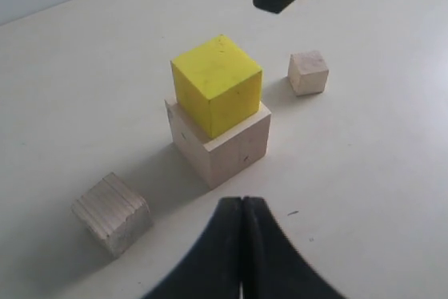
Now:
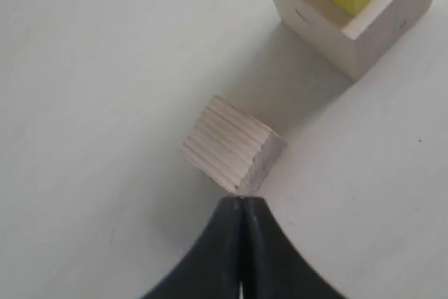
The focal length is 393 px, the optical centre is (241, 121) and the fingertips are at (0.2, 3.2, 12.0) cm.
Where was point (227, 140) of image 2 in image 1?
[110, 202]
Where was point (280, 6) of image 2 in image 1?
[173, 130]
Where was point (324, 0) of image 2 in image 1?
[197, 126]
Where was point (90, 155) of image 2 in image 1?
out of view
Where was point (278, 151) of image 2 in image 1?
[145, 226]
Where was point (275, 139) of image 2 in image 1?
[146, 211]
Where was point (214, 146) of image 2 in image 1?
[100, 204]
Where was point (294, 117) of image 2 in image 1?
[165, 206]
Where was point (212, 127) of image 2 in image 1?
[102, 192]
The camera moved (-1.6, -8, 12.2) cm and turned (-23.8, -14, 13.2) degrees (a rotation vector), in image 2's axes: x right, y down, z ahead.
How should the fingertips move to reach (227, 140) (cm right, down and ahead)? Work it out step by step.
Same point in image 1: (110, 202)
Lens distortion: small
With the camera's turn undone = (110, 202) rotated by (23.8, 14, -13.2) degrees = (214, 53)
Shift in y = 53 − 140 = -87 px
Pixels from centre = 53 − 121 = -68 px
Depth = (focal length × move down − pixels from centre × move ahead) / shift = (393 × (-8) − (-68) × 12.2) / (-87) = (-3144 − (-829.6)) / (-87) = -2314.4 / (-87) = 26.6 cm
Right of the camera = (x − centre x) × depth / focal length = (227 − 241) × 26.6 / 393 = -0.9 cm
Down from the camera = (y − centre y) × depth / focal length = (140 − 121) × 26.6 / 393 = 1.3 cm
From the fingertips = (right, down, depth) − fingertips = (-0.9, 1.3, 26.6) − (0.2, 3.2, 12.0) = (-1.1, -1.9, 14.6) cm
If I closed now, would that point be between the fingertips? no
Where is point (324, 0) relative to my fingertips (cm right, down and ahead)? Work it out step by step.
Same point in image 1: (197, 126)
Lens distortion: small
With the camera's turn undone = (197, 126) rotated by (23.8, 14, -13.2) degrees = (277, -46)
Shift in x = 277 − 324 = -47 px
Pixels from centre = 277 − 241 = 36 px
Depth = (focal length × move right − pixels from centre × move ahead) / shift = (393 × (-1.6) − 36 × 12.2) / (-47) = (-628.8 − 439.2) / (-47) = -1068 / (-47) = 22.7 cm
Right of the camera = (x − centre x) × depth / focal length = (324 − 241) × 22.7 / 393 = 4.8 cm
Down from the camera = (y − centre y) × depth / focal length = (0 − 121) × 22.7 / 393 = -7.0 cm
From the fingertips = (right, down, depth) − fingertips = (4.8, -7.0, 22.7) − (0.2, 3.2, 12.0) = (4.6, -10.2, 10.7) cm
If I closed now, would that point be between the fingertips? no
